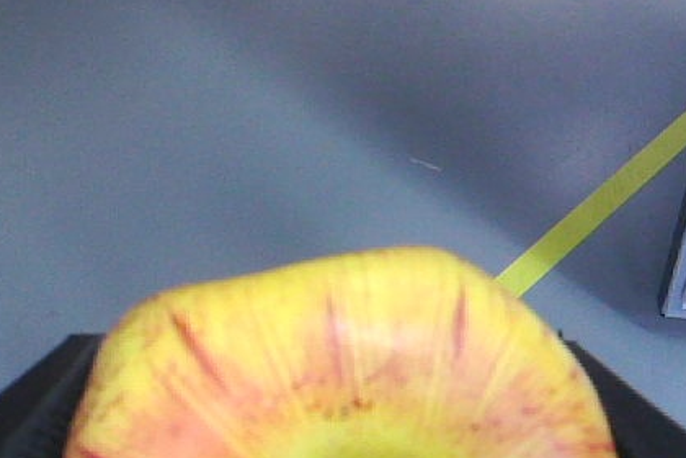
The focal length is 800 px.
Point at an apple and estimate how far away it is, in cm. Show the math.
Pixel: (351, 432)
Opposite edges: (72, 430), (608, 430)
Size in the image = 608 − 72 = 536 px
Real size ≈ 5.9 cm
Distance from the camera = focal length × real size ÷ size in the image = 800 × 5.9 ÷ 536 = 8.8 cm
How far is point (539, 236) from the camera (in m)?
1.44
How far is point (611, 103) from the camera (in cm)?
164.4
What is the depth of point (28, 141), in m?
1.84
